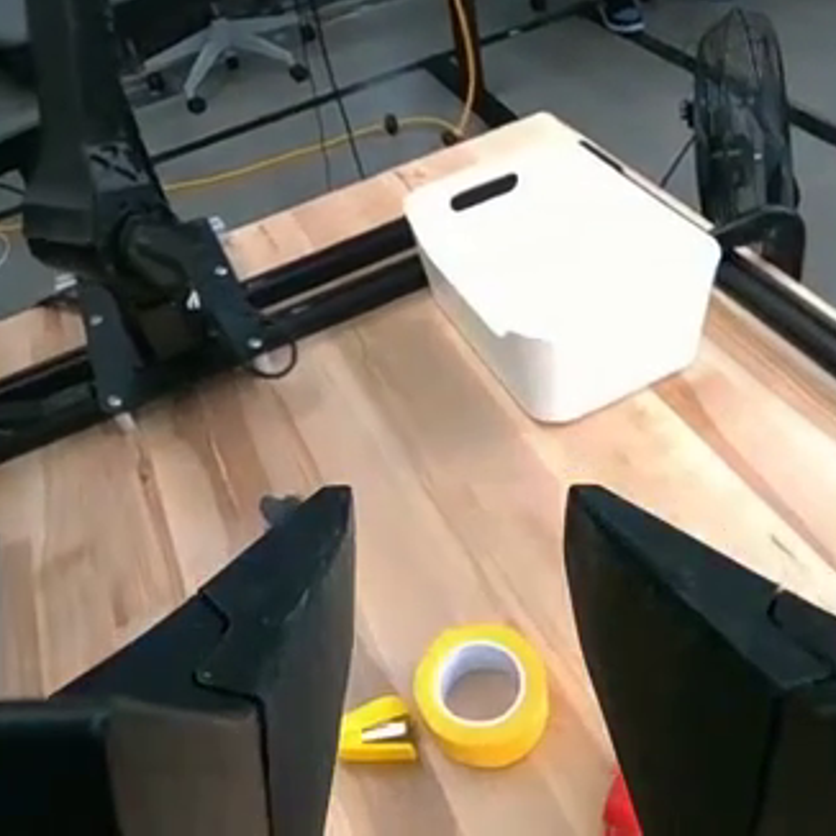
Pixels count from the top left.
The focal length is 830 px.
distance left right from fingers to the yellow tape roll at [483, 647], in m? right by 0.032
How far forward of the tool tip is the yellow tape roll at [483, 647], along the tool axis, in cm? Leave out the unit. 22.7
